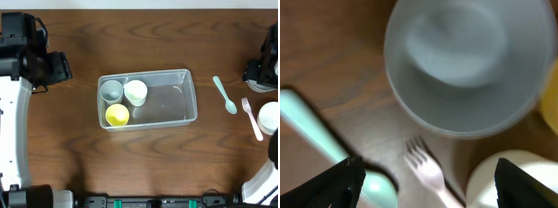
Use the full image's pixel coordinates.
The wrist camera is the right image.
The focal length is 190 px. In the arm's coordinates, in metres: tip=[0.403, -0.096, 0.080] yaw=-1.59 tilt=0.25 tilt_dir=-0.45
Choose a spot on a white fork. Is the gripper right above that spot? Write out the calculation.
White fork: at (429, 167)
Going straight down, the gripper lands at: (417, 120)
Offset right in the image ≈ 0.011 m
Offset up in the image ≈ -0.052 m
Image right, in the arm's axes = (cos(yaw), sin(yaw)) = (cos(-1.59), sin(-1.59)) = (-0.019, -1.000)
Image up, in the arm's axes = (-sin(yaw), cos(yaw)) = (1.000, -0.019)
Move = offset right · image right + offset up · image up = 0.011 · (-0.019, -1.000) + (-0.052) · (1.000, -0.019) = (-0.052, -0.010) m
Goal = tip + move = (0.403, -0.096) + (-0.052, -0.010) = (0.351, -0.106) m
Length of the move = √((-0.052)² + (-0.010)²) = 0.053 m
Lined up (within 0.02 m)? 0.053 ≥ 0.02, so no
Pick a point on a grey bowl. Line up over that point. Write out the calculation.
Grey bowl: at (466, 63)
Going straight down, the gripper lands at: (417, 120)
Offset right in the image ≈ 0.045 m
Offset up in the image ≈ 0.055 m
Image right, in the arm's axes = (cos(yaw), sin(yaw)) = (cos(-1.59), sin(-1.59)) = (-0.019, -1.000)
Image up, in the arm's axes = (-sin(yaw), cos(yaw)) = (1.000, -0.019)
Move = offset right · image right + offset up · image up = 0.045 · (-0.019, -1.000) + 0.055 · (1.000, -0.019) = (0.054, -0.046) m
Goal = tip + move = (0.403, -0.096) + (0.054, -0.046) = (0.457, -0.142) m
Length of the move = √(0.054² + (-0.046)²) = 0.071 m
Lined up already (within 0.02 m)? 0.071 ≥ 0.02, so no
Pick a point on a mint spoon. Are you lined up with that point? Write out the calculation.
Mint spoon: at (324, 142)
Going straight down, the gripper lands at: (417, 120)
Offset right in the image ≈ -0.088 m
Offset up in the image ≈ -0.019 m
Image right, in the arm's axes = (cos(yaw), sin(yaw)) = (cos(-1.59), sin(-1.59)) = (-0.019, -1.000)
Image up, in the arm's axes = (-sin(yaw), cos(yaw)) = (1.000, -0.019)
Move = offset right · image right + offset up · image up = -0.088 · (-0.019, -1.000) + (-0.019) · (1.000, -0.019) = (-0.017, 0.088) m
Goal = tip + move = (0.403, -0.096) + (-0.017, 0.088) = (0.386, -0.008) m
Length of the move = √((-0.017)² + 0.088²) = 0.090 m
Lined up (within 0.02 m)? 0.090 ≥ 0.02, so no
